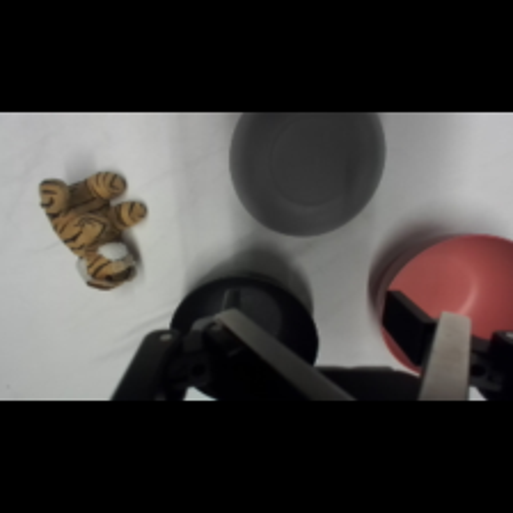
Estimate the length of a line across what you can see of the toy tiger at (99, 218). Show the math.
Real size ~ 12.5 cm
Edge pixels: (78, 181), (134, 276)
Size in the image = sqrt((134 - 78)**2 + (276 - 181)**2) = 110 px
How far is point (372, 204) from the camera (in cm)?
33.4
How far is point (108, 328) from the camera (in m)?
0.398
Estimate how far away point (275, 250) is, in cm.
35.5
